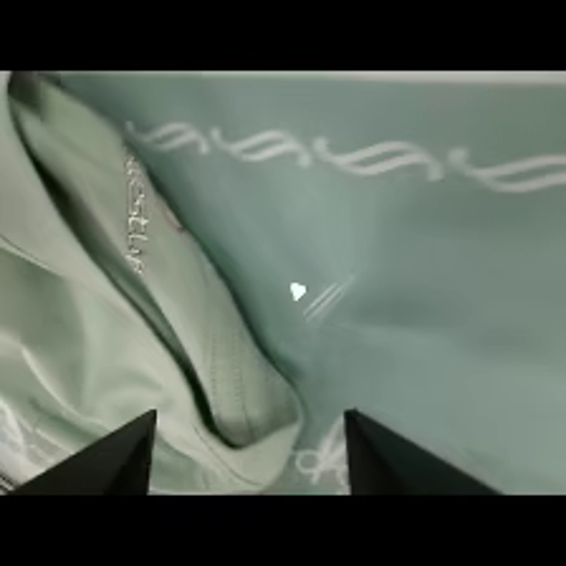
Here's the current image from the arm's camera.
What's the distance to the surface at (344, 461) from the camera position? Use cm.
21.0 cm

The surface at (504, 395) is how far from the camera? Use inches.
6.2 in

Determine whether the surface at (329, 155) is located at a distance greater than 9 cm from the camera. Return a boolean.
true

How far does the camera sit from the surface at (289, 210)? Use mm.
172 mm

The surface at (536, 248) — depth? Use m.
0.135 m

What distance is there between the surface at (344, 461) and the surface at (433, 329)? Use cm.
7.0 cm

